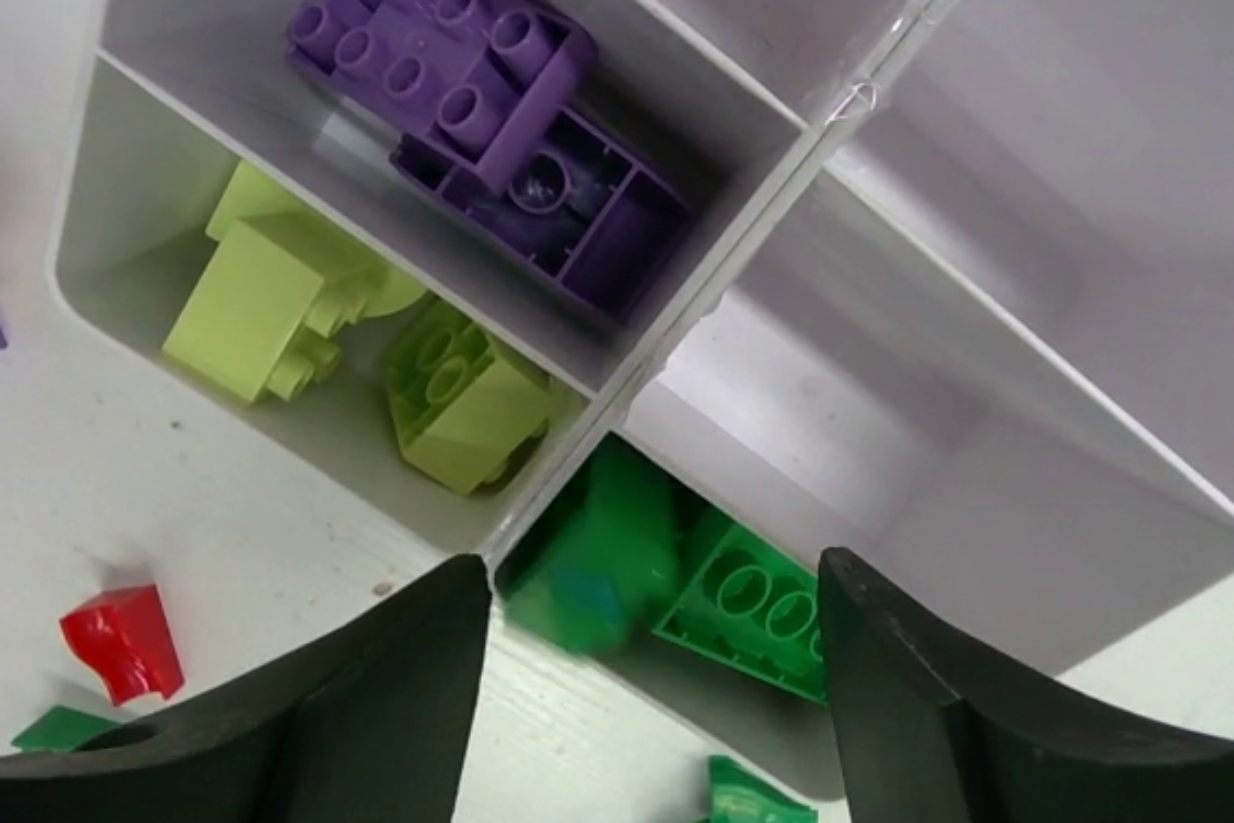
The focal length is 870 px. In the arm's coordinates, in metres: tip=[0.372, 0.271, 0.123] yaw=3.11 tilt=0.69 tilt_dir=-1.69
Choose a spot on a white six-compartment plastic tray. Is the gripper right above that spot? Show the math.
White six-compartment plastic tray: pixel (1007, 322)
Where the gripper would land: (648, 541)
Error right in the image ≈ 0.050 m
Error up in the image ≈ 0.043 m
Image right, in the arm's axes = (cos(yaw), sin(yaw)) = (cos(3.11), sin(3.11)) = (-1.000, 0.032)
Image up, in the arm's axes = (-sin(yaw), cos(yaw)) = (-0.032, -1.000)
Move = error right · image right + error up · image up = 0.050 · (-1.000, 0.032) + 0.043 · (-0.032, -1.000) = (-0.051, -0.041) m
Target = tip + move = (0.372, 0.271) + (-0.051, -0.041) = (0.321, 0.230) m
Distance to move = √((-0.051)² + (-0.041)²) = 0.065 m
Lined up (within 0.02 m)? 0.065 ≥ 0.02, so no
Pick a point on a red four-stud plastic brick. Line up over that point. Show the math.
Red four-stud plastic brick: pixel (117, 633)
Where the gripper would land: (648, 541)
Error right in the image ≈ -0.143 m
Error up in the image ≈ -0.041 m
Image right, in the arm's axes = (cos(yaw), sin(yaw)) = (cos(3.11), sin(3.11)) = (-1.000, 0.032)
Image up, in the arm's axes = (-sin(yaw), cos(yaw)) = (-0.032, -1.000)
Move = error right · image right + error up · image up = -0.143 · (-1.000, 0.032) + (-0.041) · (-0.032, -1.000) = (0.144, 0.036) m
Target = tip + move = (0.372, 0.271) + (0.144, 0.036) = (0.516, 0.307) m
Distance to move = √(0.144² + 0.036²) = 0.148 m
Lined up to begin with (within 0.02 m)? 0.148 ≥ 0.02, so no
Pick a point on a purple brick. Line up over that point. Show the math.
Purple brick: pixel (451, 58)
Where the gripper would land: (648, 541)
Error right in the image ≈ -0.034 m
Error up in the image ≈ 0.090 m
Image right, in the arm's axes = (cos(yaw), sin(yaw)) = (cos(3.11), sin(3.11)) = (-1.000, 0.032)
Image up, in the arm's axes = (-sin(yaw), cos(yaw)) = (-0.032, -1.000)
Move = error right · image right + error up · image up = -0.034 · (-1.000, 0.032) + 0.090 · (-0.032, -1.000) = (0.031, -0.091) m
Target = tip + move = (0.372, 0.271) + (0.031, -0.091) = (0.403, 0.180) m
Distance to move = √(0.031² + (-0.091)²) = 0.096 m
Lined up to begin with (within 0.02 m)? 0.096 ≥ 0.02, so no
